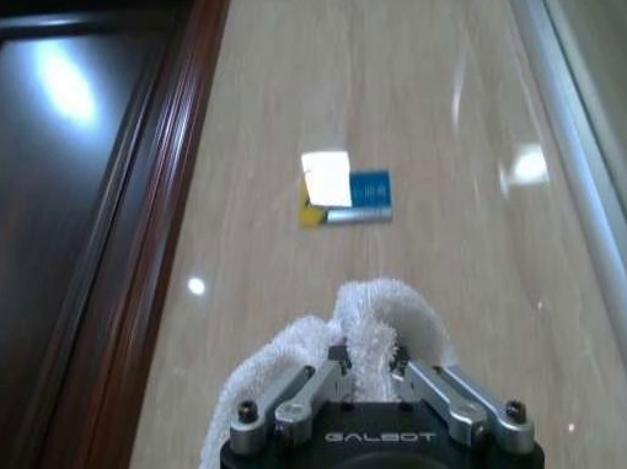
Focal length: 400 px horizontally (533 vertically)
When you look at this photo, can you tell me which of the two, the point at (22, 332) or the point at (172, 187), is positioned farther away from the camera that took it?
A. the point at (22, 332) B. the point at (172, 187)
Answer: A.
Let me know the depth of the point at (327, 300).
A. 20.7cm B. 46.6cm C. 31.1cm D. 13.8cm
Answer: B.
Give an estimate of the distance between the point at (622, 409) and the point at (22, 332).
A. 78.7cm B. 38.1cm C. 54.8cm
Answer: A.
